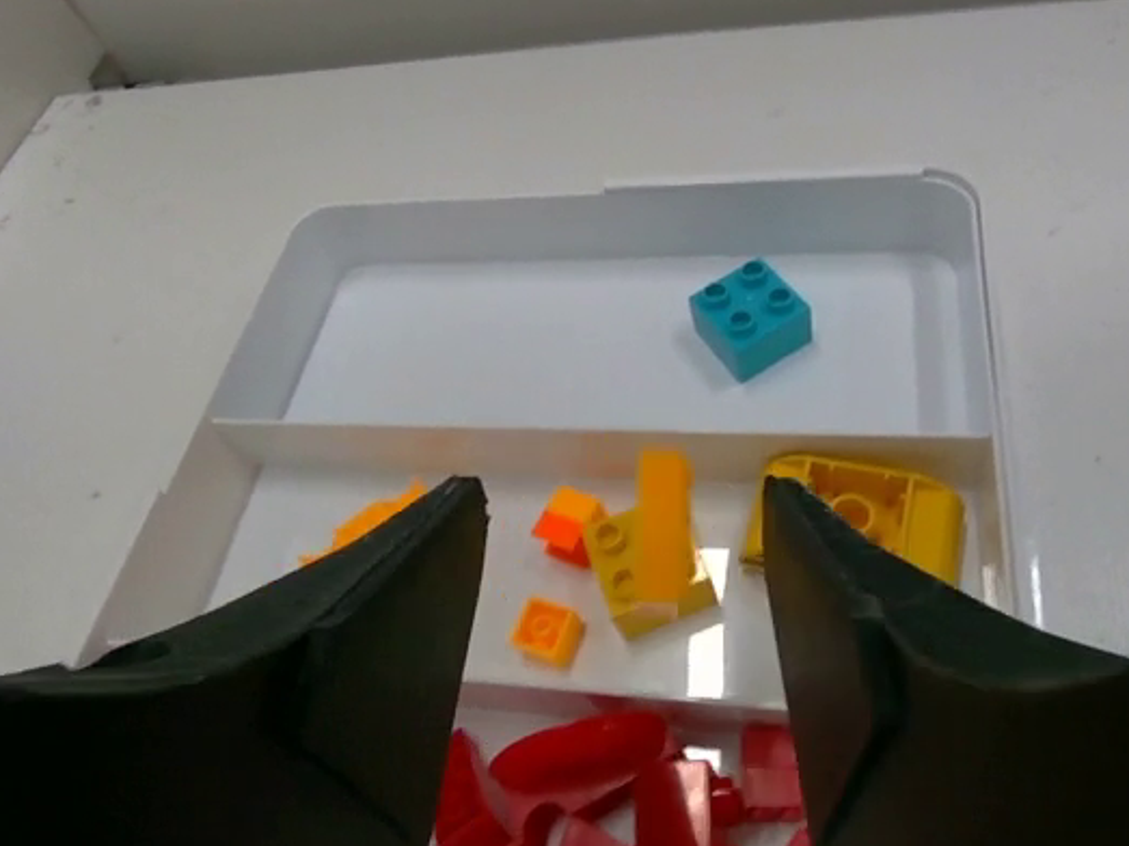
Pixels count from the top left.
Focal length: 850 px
the white tray at (506,342) depth estimate (millimetres) = 332
width (the orange small brick at (549,629)) (millimetres) = 19
